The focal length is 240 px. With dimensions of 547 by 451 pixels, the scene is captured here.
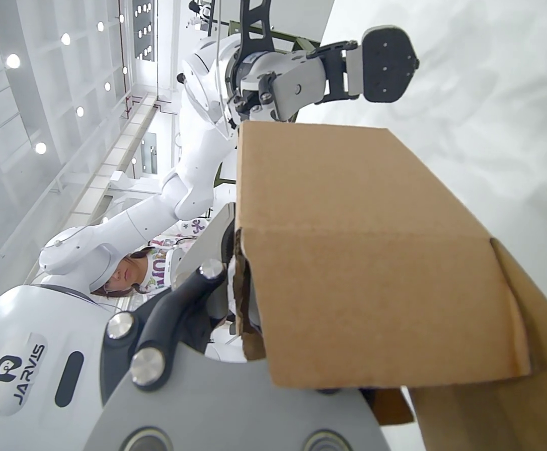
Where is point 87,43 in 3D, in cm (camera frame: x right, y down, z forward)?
(-391.5, -381.6, 407.4)

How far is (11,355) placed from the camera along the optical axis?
0.27 meters

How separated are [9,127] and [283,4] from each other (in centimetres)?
488.8

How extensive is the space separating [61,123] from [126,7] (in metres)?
3.32

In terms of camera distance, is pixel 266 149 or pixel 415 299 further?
pixel 266 149

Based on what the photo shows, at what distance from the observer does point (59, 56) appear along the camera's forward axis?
11.601 ft

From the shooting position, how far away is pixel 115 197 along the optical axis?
515.1 centimetres

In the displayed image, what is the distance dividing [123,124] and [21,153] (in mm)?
2676

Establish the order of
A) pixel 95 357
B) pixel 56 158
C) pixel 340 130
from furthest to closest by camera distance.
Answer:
pixel 56 158
pixel 95 357
pixel 340 130

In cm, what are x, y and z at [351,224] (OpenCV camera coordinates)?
(2.3, -0.1, 7.4)

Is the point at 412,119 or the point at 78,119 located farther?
the point at 78,119

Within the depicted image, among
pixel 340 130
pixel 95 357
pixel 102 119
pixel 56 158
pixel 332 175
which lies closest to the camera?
pixel 332 175

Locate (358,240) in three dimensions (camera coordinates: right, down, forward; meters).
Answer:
(0.024, 0.004, 0.071)

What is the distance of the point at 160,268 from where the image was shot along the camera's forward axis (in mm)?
932

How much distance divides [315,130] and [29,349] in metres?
0.44

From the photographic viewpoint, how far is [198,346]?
7.7 cm

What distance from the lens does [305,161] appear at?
99 mm

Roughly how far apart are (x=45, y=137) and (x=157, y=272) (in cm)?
504.1

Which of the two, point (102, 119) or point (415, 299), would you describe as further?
point (102, 119)

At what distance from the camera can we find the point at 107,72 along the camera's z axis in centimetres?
483.4

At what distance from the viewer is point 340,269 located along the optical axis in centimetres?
6.7

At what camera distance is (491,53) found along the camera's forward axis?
0.610ft

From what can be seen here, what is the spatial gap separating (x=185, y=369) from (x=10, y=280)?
5.59m
